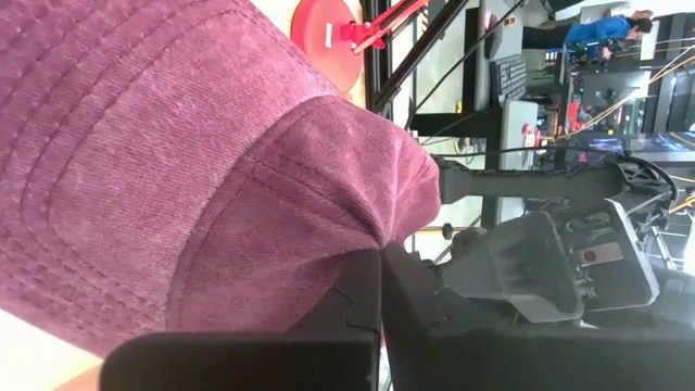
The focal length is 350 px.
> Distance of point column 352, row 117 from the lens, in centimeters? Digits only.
11.9
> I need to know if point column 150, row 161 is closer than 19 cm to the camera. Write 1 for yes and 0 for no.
1
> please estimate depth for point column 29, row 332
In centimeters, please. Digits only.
28.6
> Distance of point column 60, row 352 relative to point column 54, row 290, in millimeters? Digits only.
268
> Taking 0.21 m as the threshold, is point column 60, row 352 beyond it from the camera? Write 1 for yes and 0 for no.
1
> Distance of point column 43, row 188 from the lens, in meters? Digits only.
0.099
